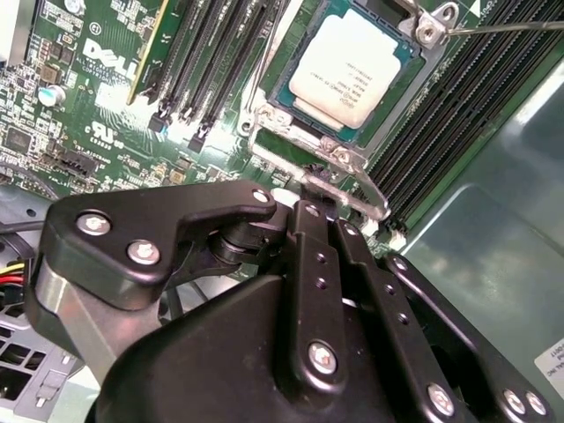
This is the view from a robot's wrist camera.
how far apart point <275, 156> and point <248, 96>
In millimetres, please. Roughly 36mm
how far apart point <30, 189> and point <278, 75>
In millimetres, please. Roughly 155mm
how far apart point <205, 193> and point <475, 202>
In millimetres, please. Roughly 150mm
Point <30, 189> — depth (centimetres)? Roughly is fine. Roughly 20cm
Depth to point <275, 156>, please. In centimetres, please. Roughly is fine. Roughly 19cm
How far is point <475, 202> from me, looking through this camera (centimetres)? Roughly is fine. Roughly 18cm
